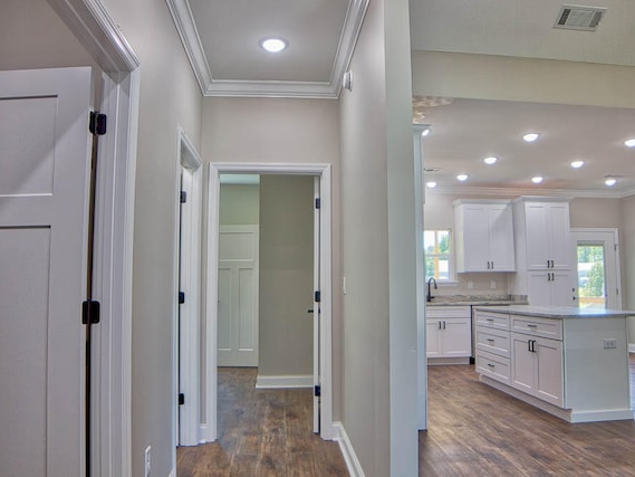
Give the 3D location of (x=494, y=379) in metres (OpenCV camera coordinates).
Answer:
(1.99, 1.58, 4.78)

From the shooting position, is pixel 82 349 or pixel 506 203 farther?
pixel 506 203

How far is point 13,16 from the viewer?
5.72ft

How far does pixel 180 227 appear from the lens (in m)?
3.10

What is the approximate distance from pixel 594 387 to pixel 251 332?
157 inches

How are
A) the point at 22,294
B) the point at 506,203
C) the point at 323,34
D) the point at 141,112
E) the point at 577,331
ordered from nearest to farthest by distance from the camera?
1. the point at 22,294
2. the point at 141,112
3. the point at 323,34
4. the point at 577,331
5. the point at 506,203

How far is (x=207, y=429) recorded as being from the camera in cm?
315

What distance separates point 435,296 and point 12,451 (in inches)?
240

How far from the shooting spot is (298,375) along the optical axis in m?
4.75

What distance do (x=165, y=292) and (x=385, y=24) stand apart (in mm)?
1733

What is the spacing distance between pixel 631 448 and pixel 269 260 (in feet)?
11.7

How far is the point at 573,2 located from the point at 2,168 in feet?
10.2

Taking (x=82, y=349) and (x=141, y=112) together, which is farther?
(x=141, y=112)

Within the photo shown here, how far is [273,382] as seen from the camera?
4715 mm

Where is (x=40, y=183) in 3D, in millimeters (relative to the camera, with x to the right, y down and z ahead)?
(-1049, -207, 1617)

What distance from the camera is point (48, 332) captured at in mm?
1564

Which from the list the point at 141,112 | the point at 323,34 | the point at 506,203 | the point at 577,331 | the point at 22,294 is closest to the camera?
the point at 22,294

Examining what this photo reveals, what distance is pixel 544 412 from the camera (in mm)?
3987

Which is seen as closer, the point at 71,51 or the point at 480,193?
the point at 71,51

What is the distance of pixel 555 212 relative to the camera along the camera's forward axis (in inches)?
262

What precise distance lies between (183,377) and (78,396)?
59.9 inches

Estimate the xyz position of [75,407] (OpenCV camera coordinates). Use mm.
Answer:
(-891, 621, 1570)

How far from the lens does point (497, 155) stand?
5.25 m
